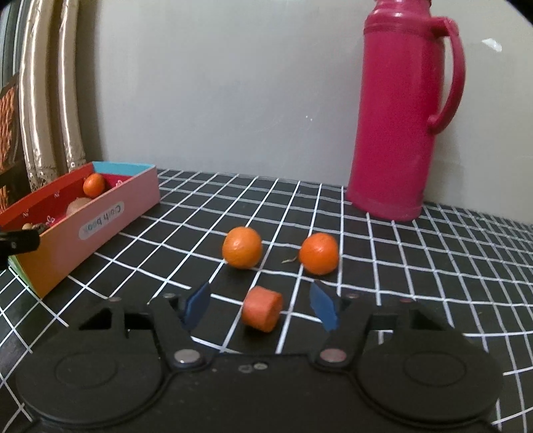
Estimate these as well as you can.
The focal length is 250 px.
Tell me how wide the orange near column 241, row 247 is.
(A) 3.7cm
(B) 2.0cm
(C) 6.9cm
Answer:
A
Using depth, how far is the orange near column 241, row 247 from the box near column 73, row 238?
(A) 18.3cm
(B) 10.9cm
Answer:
A
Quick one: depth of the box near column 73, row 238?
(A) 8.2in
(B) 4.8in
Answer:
A
